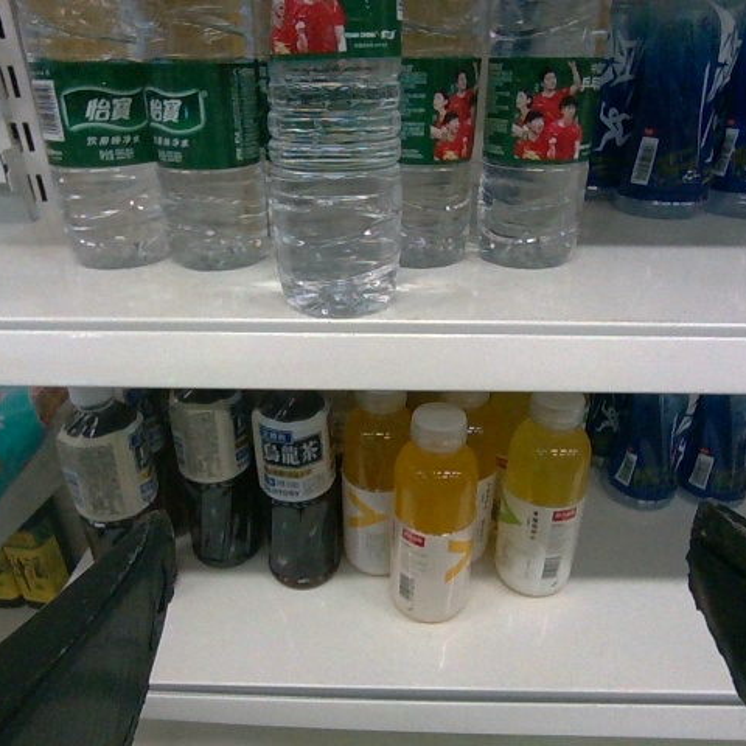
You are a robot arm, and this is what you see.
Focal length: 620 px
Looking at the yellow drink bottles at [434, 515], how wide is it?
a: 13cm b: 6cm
b
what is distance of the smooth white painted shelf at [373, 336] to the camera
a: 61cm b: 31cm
b
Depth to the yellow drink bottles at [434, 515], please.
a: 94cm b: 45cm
b
